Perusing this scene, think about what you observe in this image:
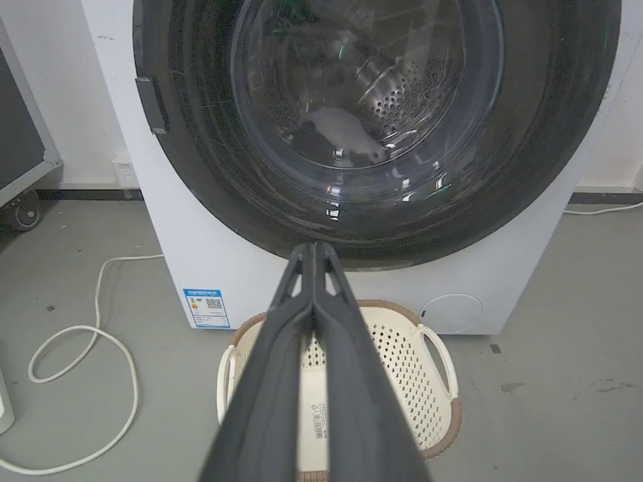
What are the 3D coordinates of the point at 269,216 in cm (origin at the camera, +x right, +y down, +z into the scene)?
(-7.1, -3.3, 44.3)

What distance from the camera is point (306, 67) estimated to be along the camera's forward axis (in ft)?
1.286

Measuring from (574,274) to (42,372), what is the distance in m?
1.203

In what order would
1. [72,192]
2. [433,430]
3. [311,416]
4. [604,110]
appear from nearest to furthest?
[604,110]
[433,430]
[311,416]
[72,192]

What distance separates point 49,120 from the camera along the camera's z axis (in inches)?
38.01

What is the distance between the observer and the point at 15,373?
0.610 meters

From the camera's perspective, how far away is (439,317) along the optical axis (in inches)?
23.89

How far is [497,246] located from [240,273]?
0.415 metres

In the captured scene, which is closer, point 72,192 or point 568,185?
point 568,185

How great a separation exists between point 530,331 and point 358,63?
24.82 inches

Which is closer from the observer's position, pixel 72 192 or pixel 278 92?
pixel 278 92

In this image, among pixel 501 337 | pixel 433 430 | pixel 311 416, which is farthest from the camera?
pixel 501 337

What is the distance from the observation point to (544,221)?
471 mm

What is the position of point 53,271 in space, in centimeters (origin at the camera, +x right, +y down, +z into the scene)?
(-71.3, 8.2, 84.5)

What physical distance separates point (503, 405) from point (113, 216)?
45.81 inches

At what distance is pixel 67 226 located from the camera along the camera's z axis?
101.0 centimetres

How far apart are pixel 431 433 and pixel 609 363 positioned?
0.439 meters

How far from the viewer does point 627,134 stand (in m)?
0.919

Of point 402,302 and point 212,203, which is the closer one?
point 212,203

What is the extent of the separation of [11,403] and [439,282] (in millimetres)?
794

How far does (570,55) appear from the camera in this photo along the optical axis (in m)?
0.301

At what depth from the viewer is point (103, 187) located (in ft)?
3.588

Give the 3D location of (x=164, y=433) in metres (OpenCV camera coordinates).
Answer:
(-0.256, 0.314, 0.526)
